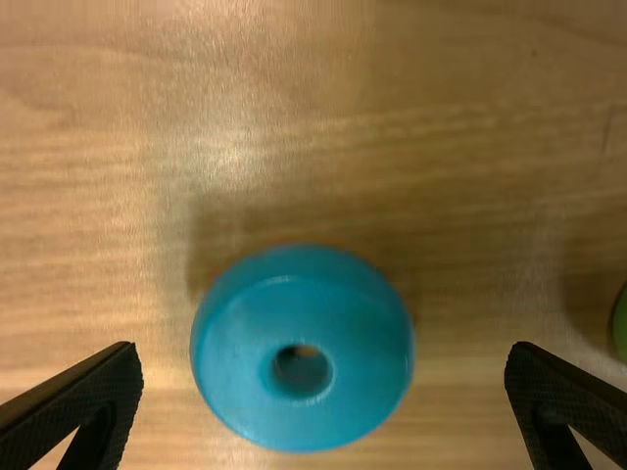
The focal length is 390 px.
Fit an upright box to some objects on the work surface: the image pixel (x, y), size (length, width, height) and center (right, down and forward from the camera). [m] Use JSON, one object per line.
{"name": "blue wooden ring", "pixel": [294, 349], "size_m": [0.058, 0.057, 0.020], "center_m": [-0.003, 0.030, 0.110]}

